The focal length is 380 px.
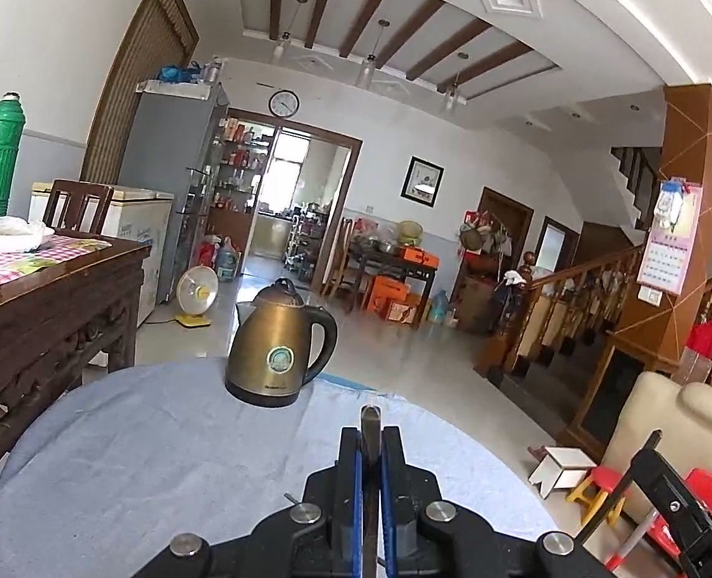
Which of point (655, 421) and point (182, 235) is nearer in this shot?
point (655, 421)

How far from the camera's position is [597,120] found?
328.0 centimetres

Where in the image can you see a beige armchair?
(693, 441)

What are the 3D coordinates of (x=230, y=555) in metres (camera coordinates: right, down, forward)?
(-0.028, 0.058, 0.066)

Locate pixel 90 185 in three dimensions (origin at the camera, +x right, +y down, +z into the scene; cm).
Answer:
(-99.8, -42.7, 115.4)

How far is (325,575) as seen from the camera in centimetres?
6.1

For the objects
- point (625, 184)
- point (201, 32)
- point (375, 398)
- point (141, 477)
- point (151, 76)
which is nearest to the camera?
point (141, 477)

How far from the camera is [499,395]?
2.929 meters

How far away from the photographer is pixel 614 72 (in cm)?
197.6

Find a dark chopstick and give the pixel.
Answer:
(369, 534)

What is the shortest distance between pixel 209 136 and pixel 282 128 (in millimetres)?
1724

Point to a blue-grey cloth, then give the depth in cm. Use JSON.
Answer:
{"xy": [146, 472], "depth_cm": 41.0}

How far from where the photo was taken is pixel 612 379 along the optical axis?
6.408 ft

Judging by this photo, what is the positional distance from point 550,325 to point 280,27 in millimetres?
3951

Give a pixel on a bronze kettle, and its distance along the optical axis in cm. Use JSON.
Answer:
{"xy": [280, 348], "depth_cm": 68.2}

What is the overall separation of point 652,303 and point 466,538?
2.431m

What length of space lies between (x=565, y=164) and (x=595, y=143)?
97.3cm

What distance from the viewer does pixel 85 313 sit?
1.930 feet

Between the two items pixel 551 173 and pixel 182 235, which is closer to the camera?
pixel 182 235

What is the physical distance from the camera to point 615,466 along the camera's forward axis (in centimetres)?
150.5

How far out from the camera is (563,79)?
8.247 ft
